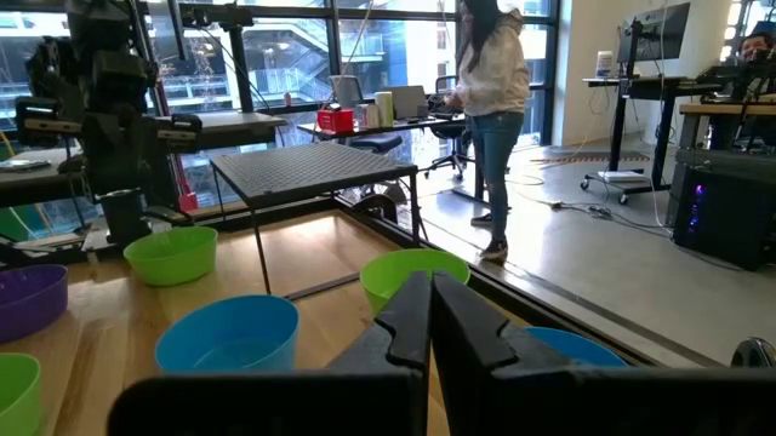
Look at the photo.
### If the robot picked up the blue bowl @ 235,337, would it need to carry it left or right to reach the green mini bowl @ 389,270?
Right.

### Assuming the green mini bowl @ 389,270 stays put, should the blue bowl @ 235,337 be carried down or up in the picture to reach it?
Up.

